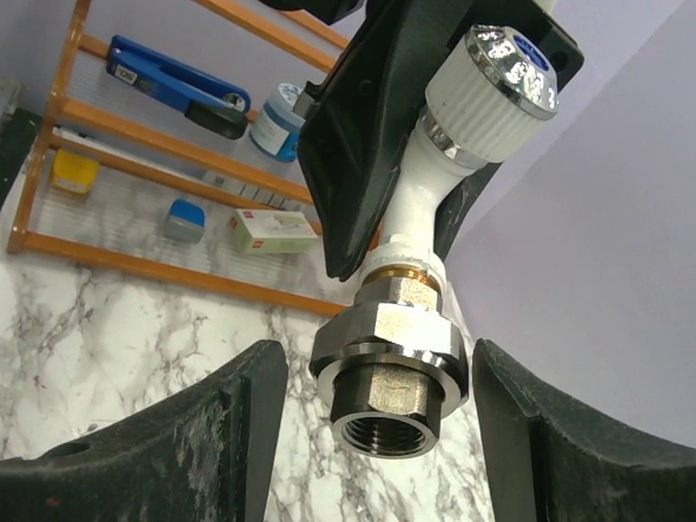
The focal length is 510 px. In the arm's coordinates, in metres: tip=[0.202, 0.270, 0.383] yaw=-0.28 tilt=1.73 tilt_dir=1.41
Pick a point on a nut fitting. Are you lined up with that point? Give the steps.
Nut fitting: at (393, 377)
Where the gripper would land, going straight down: (377, 350)
Offset right in the image ≈ -0.006 m (as if seen from straight overhead; perspective puts the point's pixel right of the landing spot)
Offset up in the image ≈ -0.023 m
Image right, in the arm's axes = (cos(yaw), sin(yaw)) = (cos(-0.28), sin(-0.28)) = (0.961, -0.276)
Image up, in the arm's axes = (-sin(yaw), cos(yaw)) = (0.276, 0.961)
Move = offset right × image right + offset up × image up = -0.006 × (0.961, -0.276) + (-0.023) × (0.276, 0.961) = (-0.012, -0.020) m
New position = tip + move = (0.202, 0.270) + (-0.012, -0.020) = (0.190, 0.250) m
Length of the move = √((-0.012)² + (-0.020)²) = 0.023 m
Lined up (within 0.02 m)? 0.023 ≥ 0.02, so no
